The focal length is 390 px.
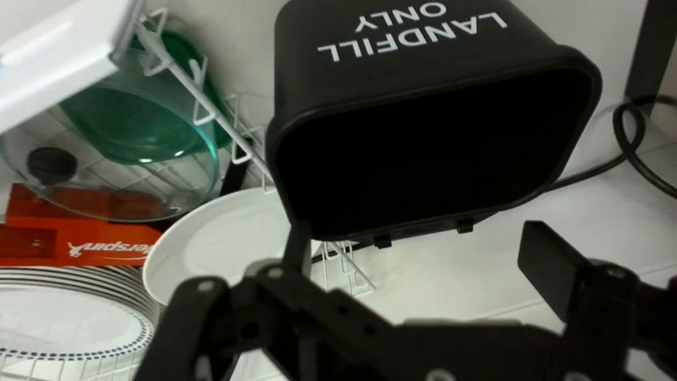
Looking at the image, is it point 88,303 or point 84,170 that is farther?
point 88,303

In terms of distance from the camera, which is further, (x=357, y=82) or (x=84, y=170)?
(x=84, y=170)

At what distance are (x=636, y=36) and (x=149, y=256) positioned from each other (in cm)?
53.2

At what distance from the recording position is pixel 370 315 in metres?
0.090

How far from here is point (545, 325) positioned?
0.493 m

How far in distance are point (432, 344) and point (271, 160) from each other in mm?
143

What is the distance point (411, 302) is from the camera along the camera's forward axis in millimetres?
551

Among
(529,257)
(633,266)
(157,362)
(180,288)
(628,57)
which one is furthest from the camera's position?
(633,266)

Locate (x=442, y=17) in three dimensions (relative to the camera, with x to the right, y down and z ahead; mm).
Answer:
(61, -105, 233)

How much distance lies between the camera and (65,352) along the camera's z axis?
577 mm

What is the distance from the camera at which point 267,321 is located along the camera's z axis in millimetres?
115

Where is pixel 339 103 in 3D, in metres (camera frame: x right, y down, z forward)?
(-0.001, -0.042, 0.186)

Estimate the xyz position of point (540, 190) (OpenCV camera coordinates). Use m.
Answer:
(0.142, -0.001, 0.278)

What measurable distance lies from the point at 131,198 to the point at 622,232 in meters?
0.613

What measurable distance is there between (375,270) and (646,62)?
406 mm

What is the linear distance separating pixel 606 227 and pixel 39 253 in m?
0.678

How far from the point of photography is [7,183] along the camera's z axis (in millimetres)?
360

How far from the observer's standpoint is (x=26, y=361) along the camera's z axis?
599mm

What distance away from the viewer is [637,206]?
53.4 centimetres

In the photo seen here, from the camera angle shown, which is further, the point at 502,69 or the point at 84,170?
the point at 84,170

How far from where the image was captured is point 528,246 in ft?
0.506

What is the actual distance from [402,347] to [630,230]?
58.3cm

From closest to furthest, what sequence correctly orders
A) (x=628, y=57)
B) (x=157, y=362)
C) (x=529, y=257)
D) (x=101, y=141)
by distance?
(x=157, y=362) → (x=529, y=257) → (x=101, y=141) → (x=628, y=57)
